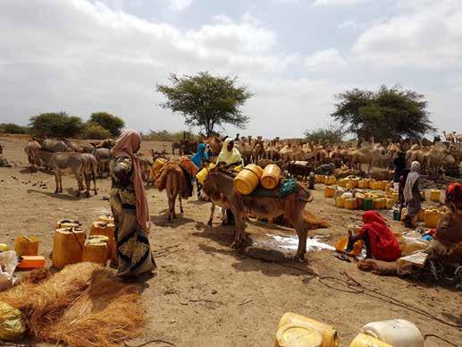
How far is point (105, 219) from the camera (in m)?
6.629
